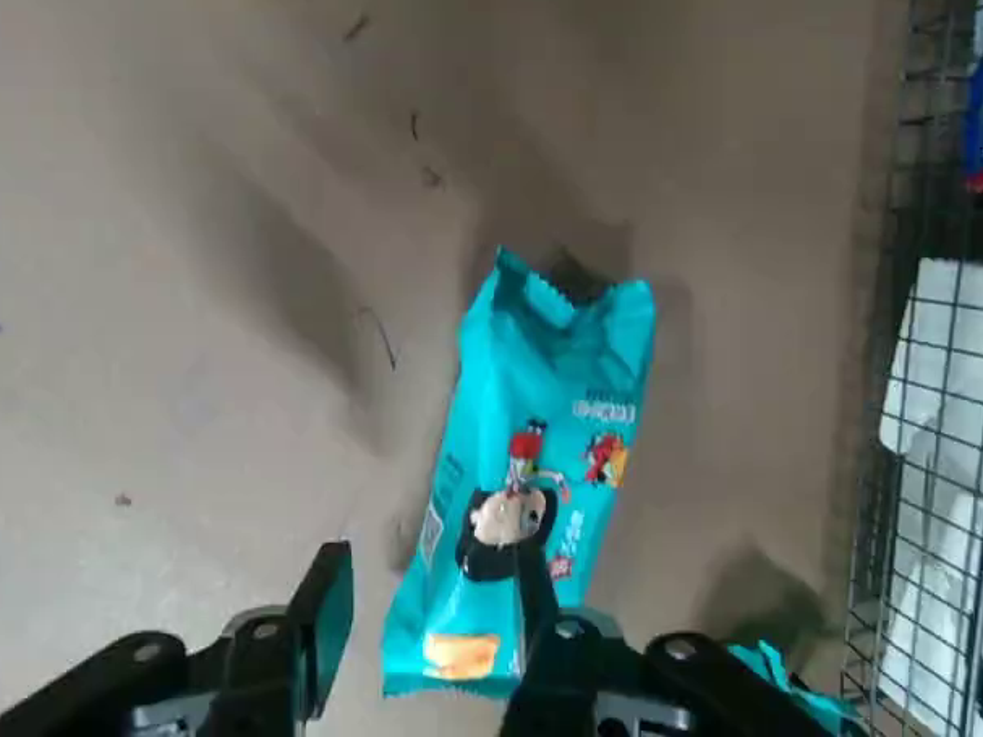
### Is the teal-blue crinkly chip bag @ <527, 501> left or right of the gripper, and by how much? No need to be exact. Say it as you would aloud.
two centimetres right

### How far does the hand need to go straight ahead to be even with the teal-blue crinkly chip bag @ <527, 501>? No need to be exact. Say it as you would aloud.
one centimetre

